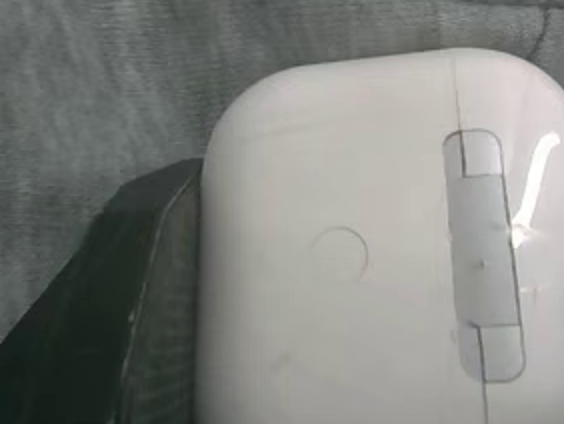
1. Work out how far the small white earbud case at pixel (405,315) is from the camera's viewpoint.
Approx. 8cm
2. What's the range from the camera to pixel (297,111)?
Approx. 9cm
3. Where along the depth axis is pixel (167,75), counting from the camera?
Approx. 10cm
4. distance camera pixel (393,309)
Approx. 8cm
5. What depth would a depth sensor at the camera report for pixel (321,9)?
Approx. 10cm
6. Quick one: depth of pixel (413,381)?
Approx. 8cm
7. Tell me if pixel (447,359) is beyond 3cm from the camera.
Yes
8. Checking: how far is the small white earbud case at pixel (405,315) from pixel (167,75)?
Approx. 4cm
